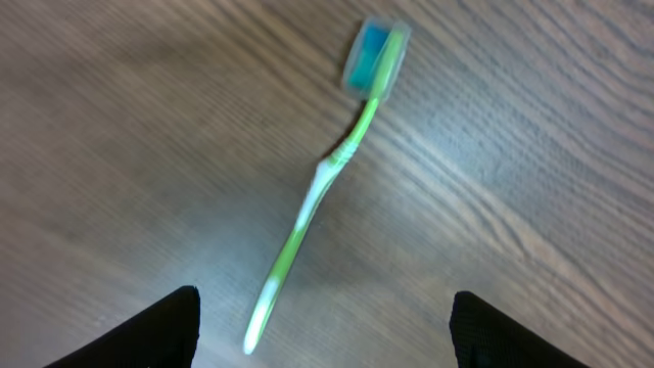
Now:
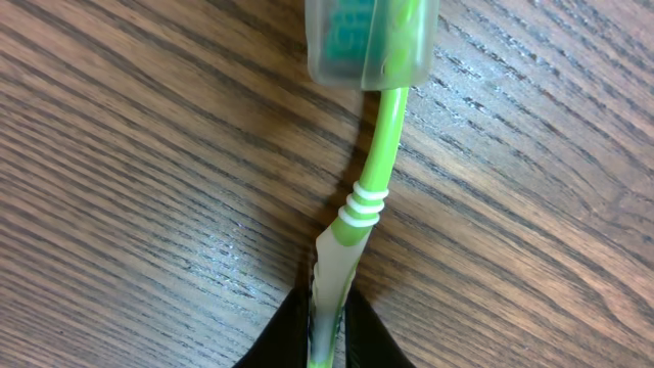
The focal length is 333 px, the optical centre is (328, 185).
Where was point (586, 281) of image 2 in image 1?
[487, 217]
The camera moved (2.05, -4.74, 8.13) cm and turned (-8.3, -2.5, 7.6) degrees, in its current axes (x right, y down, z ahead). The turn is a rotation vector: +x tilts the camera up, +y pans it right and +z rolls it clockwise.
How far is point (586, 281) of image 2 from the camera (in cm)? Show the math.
In image 1: (487, 217)
Lens distortion: small
Corrected for the turn = (487, 217) rotated by (8.3, 2.5, -7.6) degrees = (505, 146)
Disparity in y = 146 - 281 = -135 px
Pixels from centre = 146 - 185 = -39 px
Depth = (focal length * move down - pixels from centre * move ahead) / disparity = (333 * (-4.74) - (-39) * 8.13) / (-135) = (-1578.42 - (-317.07)) / (-135) = -1261.35 / (-135) = 9.3 cm
